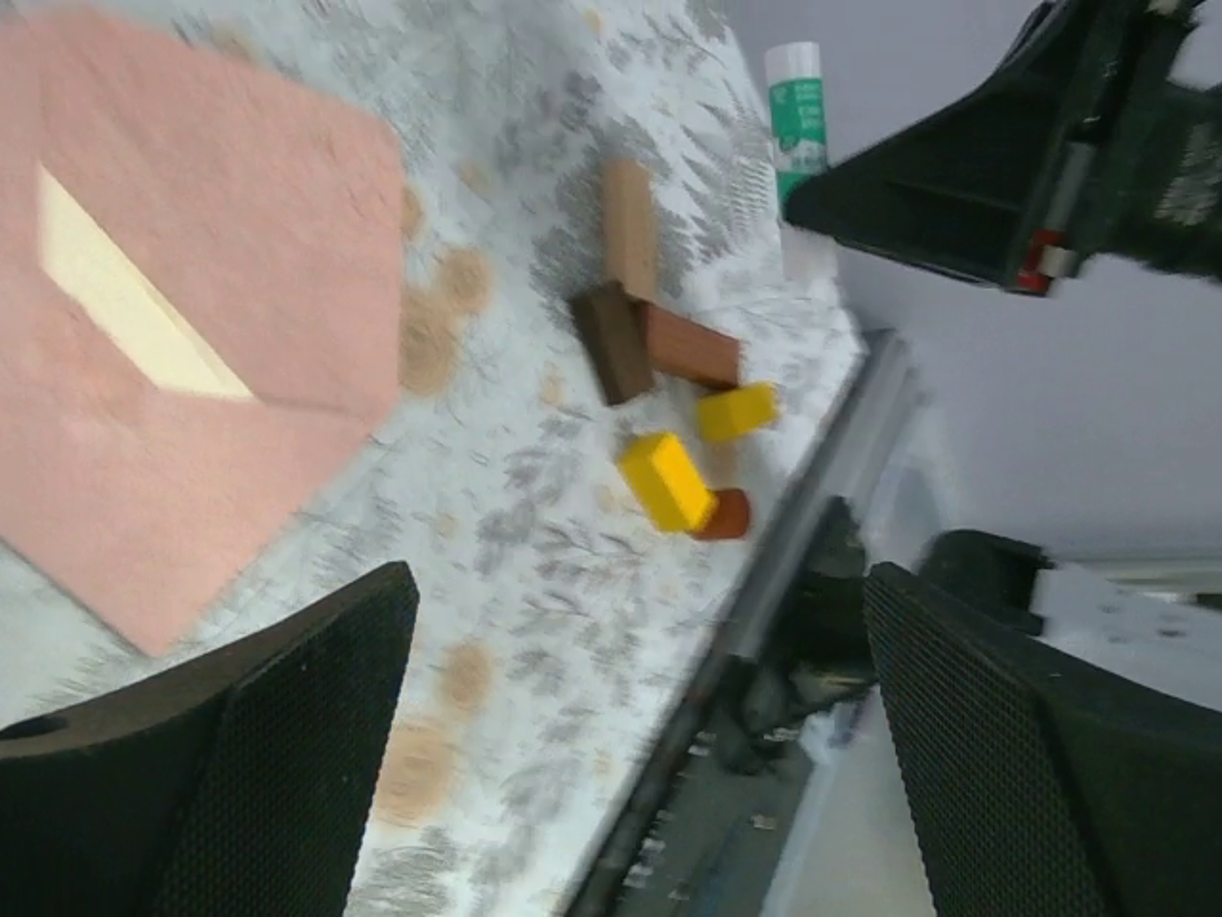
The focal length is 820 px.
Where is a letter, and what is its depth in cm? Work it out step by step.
Location: (138, 316)
Edges: (100, 327), (149, 281)
Size in pixels = √((149 − 100)² + (327 − 281)²) = 67 px
Physical size ≈ 2.1 cm
Depth = focal length × physical size ÷ size in pixels = 820 × 2.1 ÷ 67 = 25.7 cm
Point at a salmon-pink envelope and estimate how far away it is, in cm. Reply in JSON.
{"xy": [224, 211], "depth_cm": 28.0}
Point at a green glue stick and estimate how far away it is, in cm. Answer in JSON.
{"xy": [795, 106], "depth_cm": 28.5}
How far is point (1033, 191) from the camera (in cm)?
26.3
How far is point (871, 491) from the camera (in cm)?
66.5
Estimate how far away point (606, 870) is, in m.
0.40
